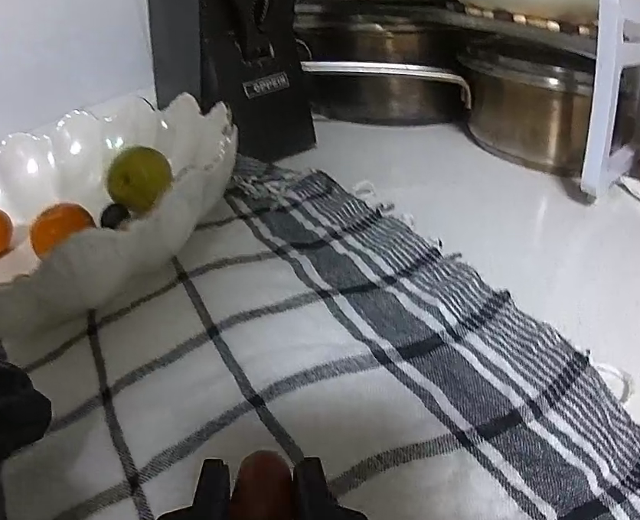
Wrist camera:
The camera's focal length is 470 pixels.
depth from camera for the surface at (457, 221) Its depth is about 30.8 cm.
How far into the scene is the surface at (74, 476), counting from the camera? 15.9 cm from the camera.
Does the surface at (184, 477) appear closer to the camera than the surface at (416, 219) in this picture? Yep
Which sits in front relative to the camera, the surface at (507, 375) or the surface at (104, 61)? Looks like the surface at (507, 375).
